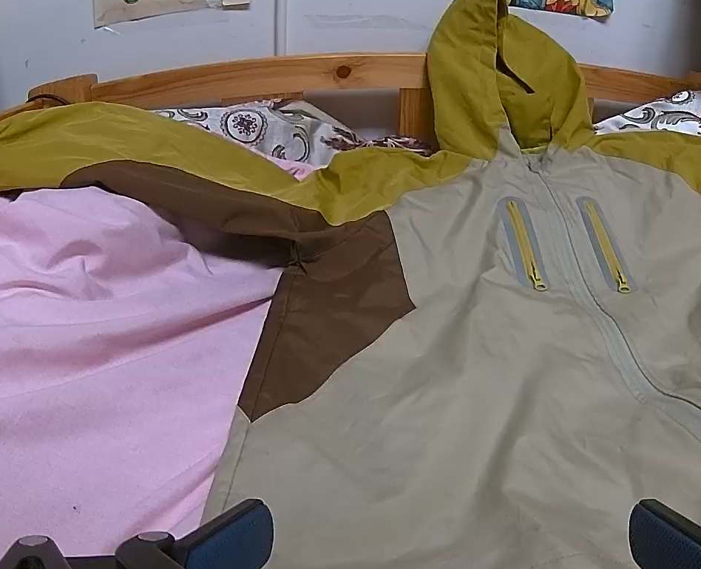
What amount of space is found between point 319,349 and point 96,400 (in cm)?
16.5

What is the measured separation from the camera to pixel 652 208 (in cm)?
57.6

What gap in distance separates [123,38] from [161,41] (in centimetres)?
6.8

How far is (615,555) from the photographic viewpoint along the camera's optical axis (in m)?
0.199

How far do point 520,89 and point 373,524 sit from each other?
630 millimetres

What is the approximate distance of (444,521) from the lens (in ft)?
0.782

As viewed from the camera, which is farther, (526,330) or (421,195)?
(421,195)

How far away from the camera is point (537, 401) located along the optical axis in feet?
1.102

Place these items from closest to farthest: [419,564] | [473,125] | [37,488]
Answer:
1. [419,564]
2. [37,488]
3. [473,125]

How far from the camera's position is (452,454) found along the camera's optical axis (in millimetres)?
285

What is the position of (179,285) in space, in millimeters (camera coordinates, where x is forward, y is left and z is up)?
(455, 145, 2)

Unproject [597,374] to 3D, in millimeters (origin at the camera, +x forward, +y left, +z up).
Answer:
(370, -178, -63)

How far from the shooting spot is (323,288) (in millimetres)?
483

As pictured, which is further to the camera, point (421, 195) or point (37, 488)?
point (421, 195)

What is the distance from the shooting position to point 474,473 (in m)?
0.269

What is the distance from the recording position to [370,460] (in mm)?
284

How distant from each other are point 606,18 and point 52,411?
950mm

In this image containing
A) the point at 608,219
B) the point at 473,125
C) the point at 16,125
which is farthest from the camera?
the point at 473,125

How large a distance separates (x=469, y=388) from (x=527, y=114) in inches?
19.35

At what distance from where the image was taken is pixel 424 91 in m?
0.785

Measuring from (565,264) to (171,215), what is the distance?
378 mm

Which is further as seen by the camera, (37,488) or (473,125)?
(473,125)

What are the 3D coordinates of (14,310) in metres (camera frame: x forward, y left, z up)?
(0.333, 0.235, -0.008)
